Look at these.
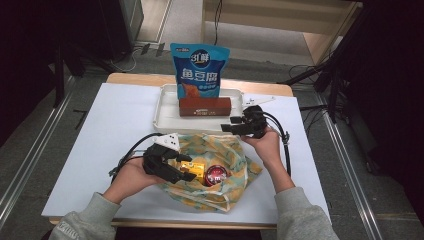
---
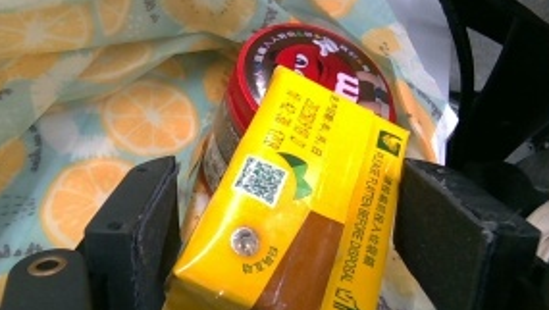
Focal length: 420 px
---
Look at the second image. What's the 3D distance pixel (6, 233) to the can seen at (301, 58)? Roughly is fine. roughly 14 cm
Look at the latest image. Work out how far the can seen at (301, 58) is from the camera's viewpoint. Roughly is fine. roughly 17 cm
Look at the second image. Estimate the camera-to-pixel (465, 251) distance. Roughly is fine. roughly 8 cm
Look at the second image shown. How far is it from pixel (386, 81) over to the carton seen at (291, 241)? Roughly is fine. roughly 12 cm
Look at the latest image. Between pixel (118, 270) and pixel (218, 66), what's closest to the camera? pixel (118, 270)
